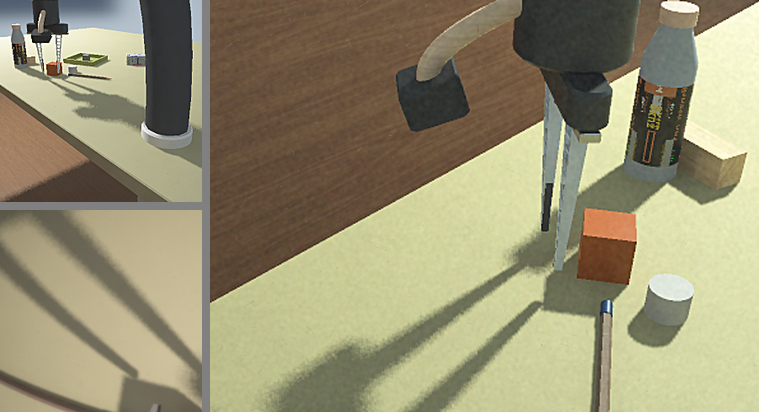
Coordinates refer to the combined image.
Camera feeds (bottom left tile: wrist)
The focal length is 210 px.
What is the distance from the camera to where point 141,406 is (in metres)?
0.143

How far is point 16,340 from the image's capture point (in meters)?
0.169

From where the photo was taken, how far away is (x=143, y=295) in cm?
12.7

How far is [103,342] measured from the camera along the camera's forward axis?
0.142 m

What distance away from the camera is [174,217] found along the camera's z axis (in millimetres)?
113

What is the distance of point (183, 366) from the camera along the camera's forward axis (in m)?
0.127

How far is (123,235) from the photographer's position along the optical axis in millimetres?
125

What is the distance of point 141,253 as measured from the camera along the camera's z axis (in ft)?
0.404
